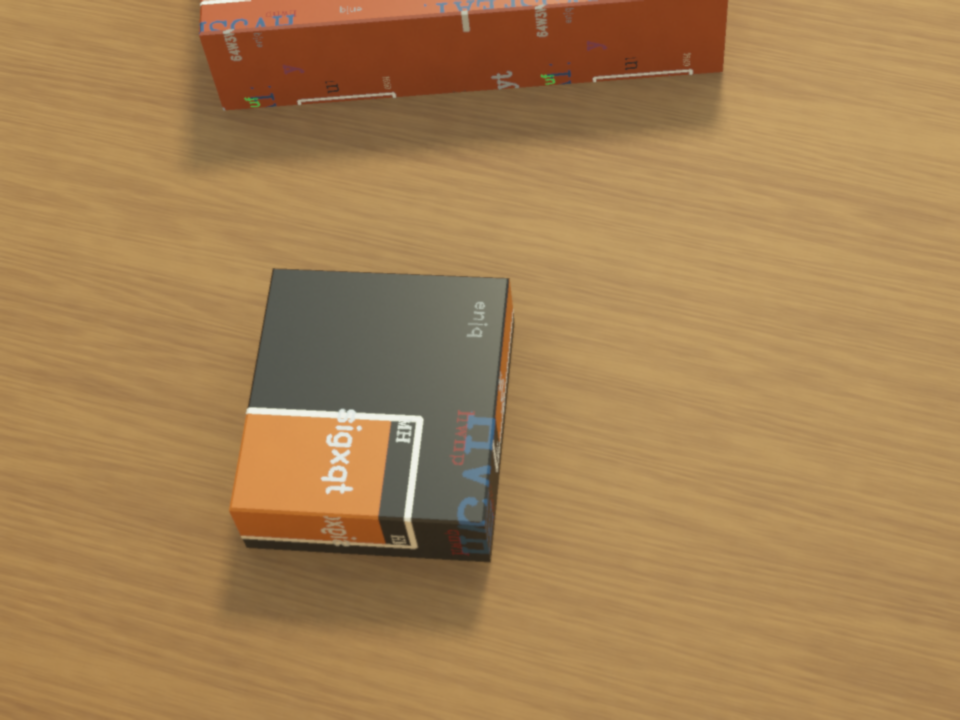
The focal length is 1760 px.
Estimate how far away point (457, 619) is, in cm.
50.0
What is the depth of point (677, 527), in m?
0.51
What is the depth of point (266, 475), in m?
0.50
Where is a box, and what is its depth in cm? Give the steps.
Location: (376, 415)
Opposite edges: (363, 554), (380, 273)
Apparent size = √((380 − 363)² + (554 − 273)²) = 282 px
Real size ≈ 8.4 cm
Distance = focal length × real size ÷ apparent size = 1760 × 8.4 ÷ 282 = 52.4 cm
